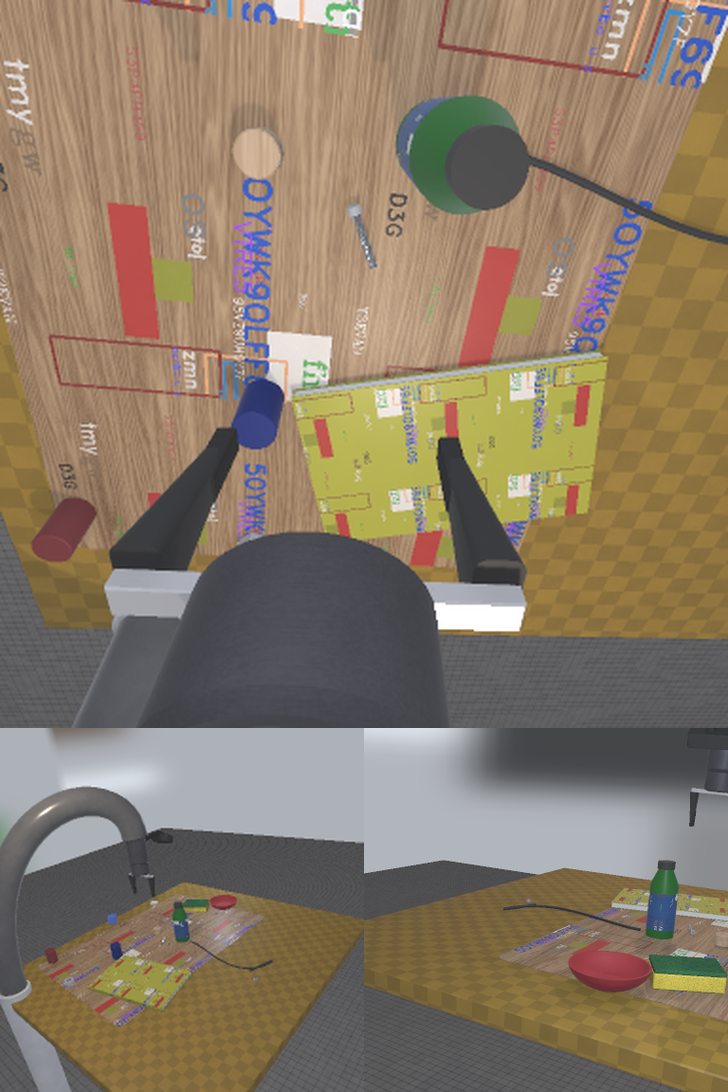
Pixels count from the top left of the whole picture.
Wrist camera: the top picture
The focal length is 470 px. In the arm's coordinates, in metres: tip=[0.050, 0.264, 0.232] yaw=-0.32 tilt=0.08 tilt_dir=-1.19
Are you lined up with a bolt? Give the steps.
Bolt: pixel (362, 234)
Going straight down, the gripper lands at: (344, 276)
Error right in the picture ≈ 0.012 m
Error up in the picture ≈ 0.031 m
Picture right, in the arm's axes = (cos(yaw), sin(yaw)) = (cos(-0.32), sin(-0.32)) = (0.949, -0.315)
Picture up, in the arm's axes = (-sin(yaw), cos(yaw)) = (0.315, 0.949)
Move = error right × picture right + error up × picture up = 0.012 × (0.949, -0.315) + 0.031 × (0.315, 0.949) = (0.021, 0.026) m
Goal = tip + move = (0.050, 0.264) + (0.021, 0.026) = (0.071, 0.290) m
Length of the move = √(0.021² + 0.026²) = 0.033 m
Lined up (within 0.02 m)? 0.033 ≥ 0.02, so no
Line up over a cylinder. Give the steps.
Cylinder: pixel (259, 152)
Going straight down, the gripper lands at: (344, 276)
Error right in the picture ≈ -0.051 m
Error up in the picture ≈ 0.081 m
Picture right, in the arm's axes = (cos(yaw), sin(yaw)) = (cos(-0.32), sin(-0.32)) = (0.949, -0.315)
Picture up, in the arm's axes = (-sin(yaw), cos(yaw)) = (0.315, 0.949)
Move = error right × picture right + error up × picture up = -0.051 × (0.949, -0.315) + 0.081 × (0.315, 0.949) = (-0.023, 0.093) m
Goal = tip + move = (0.050, 0.264) + (-0.023, 0.093) = (0.027, 0.357) m
Length of the move = √((-0.023)² + 0.093²) = 0.096 m
Lined up before moving (within 0.02 m)? 0.096 ≥ 0.02, so no
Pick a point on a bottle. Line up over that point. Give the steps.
Bottle: pixel (470, 162)
Going straight down, the gripper lands at: (344, 276)
Error right in the picture ≈ 0.048 m
Error up in the picture ≈ 0.090 m
Picture right, in the arm's axes = (cos(yaw), sin(yaw)) = (cos(-0.32), sin(-0.32)) = (0.949, -0.315)
Picture up, in the arm's axes = (-sin(yaw), cos(yaw)) = (0.315, 0.949)
Move = error right × picture right + error up × picture up = 0.048 × (0.949, -0.315) + 0.090 × (0.315, 0.949) = (0.074, 0.070) m
Goal = tip + move = (0.050, 0.264) + (0.074, 0.070) = (0.124, 0.334) m
Length of the move = √(0.074² + 0.070²) = 0.102 m
Lined up before moving (within 0.02 m)? 0.102 ≥ 0.02, so no
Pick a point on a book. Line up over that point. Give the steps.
Book: pixel (497, 425)
Going straight down, the gripper lands at: (344, 276)
Error right in the picture ≈ 0.128 m
Error up in the picture ≈ -0.121 m
Picture right, in the arm's axes = (cos(yaw), sin(yaw)) = (cos(-0.32), sin(-0.32)) = (0.949, -0.315)
Picture up, in the arm's axes = (-sin(yaw), cos(yaw)) = (0.315, 0.949)
Move = error right × picture right + error up × picture up = 0.128 × (0.949, -0.315) + (-0.121) × (0.315, 0.949) = (0.083, -0.155) m
Goal = tip + move = (0.050, 0.264) + (0.083, -0.155) = (0.133, 0.109) m
Length of the move = √(0.083² + (-0.155)²) = 0.176 m
Lined up before moving (within 0.02 m)? 0.176 ≥ 0.02, so no
